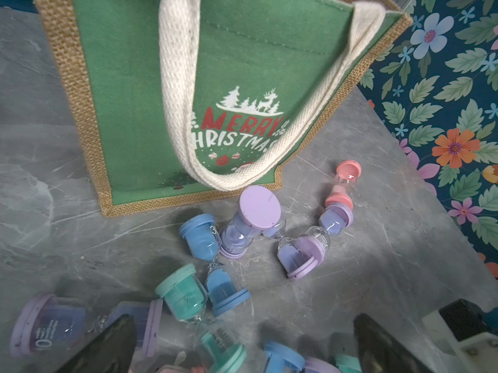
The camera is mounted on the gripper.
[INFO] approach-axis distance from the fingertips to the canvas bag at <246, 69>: 4 inches
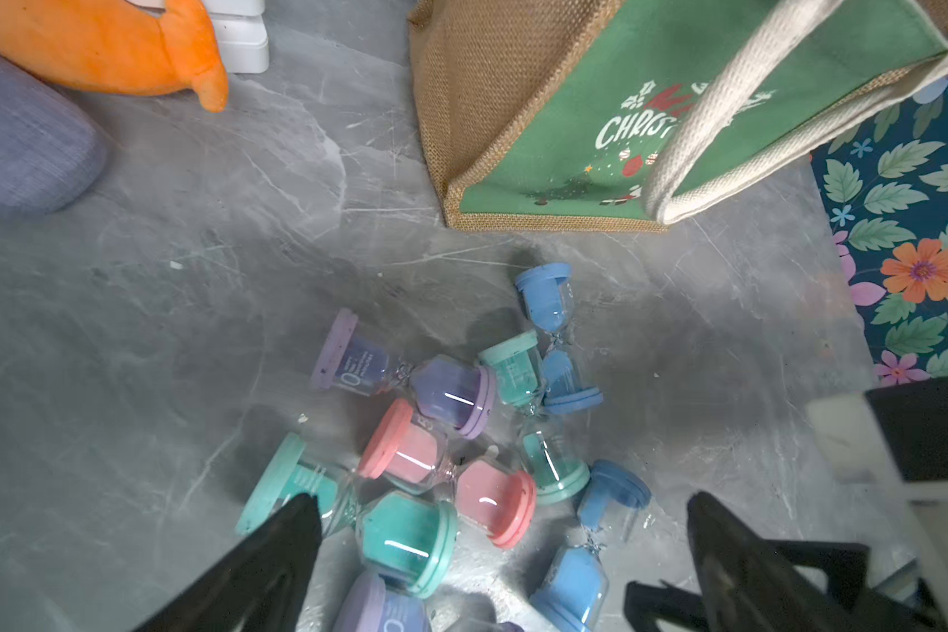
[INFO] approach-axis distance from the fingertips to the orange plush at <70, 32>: 6 inches
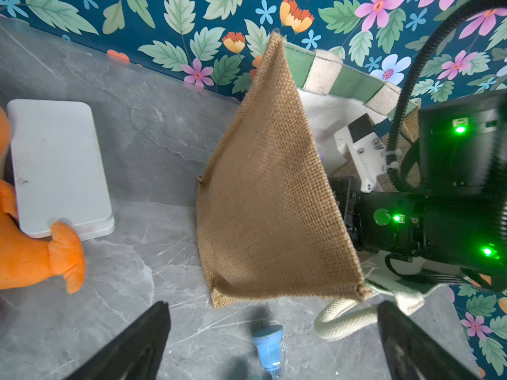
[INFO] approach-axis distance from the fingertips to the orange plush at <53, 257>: 3 inches
